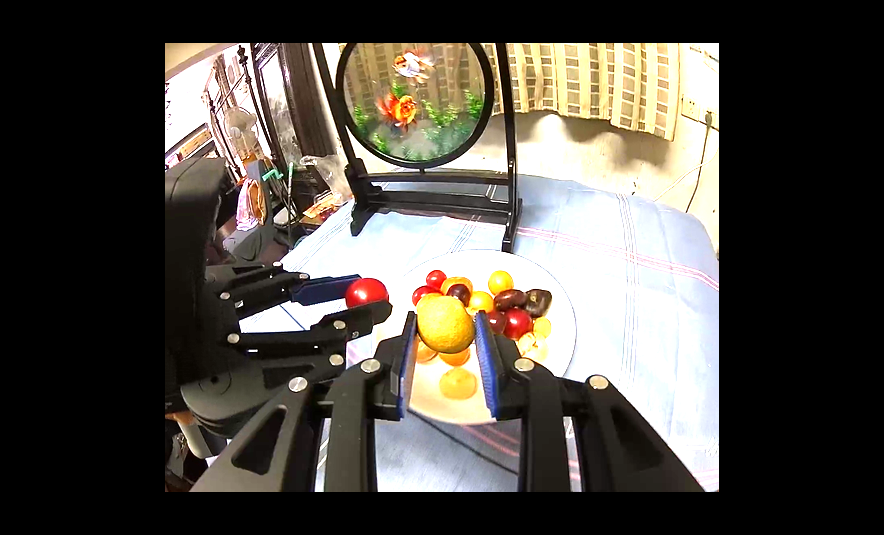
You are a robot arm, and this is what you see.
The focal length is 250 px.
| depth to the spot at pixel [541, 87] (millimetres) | 673 |
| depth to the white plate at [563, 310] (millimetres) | 284 |
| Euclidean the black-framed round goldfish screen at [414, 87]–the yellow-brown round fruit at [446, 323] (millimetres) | 378 |
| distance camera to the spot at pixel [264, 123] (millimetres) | 1295 |
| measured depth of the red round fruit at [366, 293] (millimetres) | 167 |
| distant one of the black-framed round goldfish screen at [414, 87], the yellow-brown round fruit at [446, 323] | black-framed round goldfish screen |
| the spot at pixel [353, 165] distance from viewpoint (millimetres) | 486 |
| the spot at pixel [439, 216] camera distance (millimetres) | 513 |
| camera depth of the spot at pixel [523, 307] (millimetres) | 299 |
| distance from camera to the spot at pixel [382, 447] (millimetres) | 230 |
